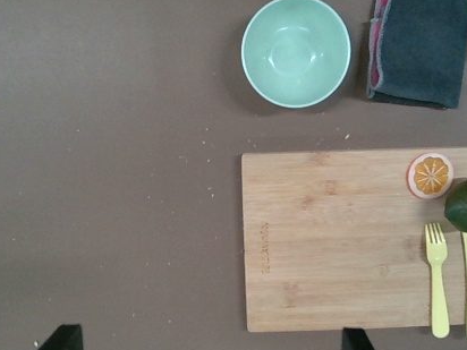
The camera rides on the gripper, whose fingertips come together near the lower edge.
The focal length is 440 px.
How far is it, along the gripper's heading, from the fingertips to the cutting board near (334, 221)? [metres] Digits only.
0.39
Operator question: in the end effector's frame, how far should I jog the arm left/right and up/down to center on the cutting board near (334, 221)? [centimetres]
right by 13, then down by 4
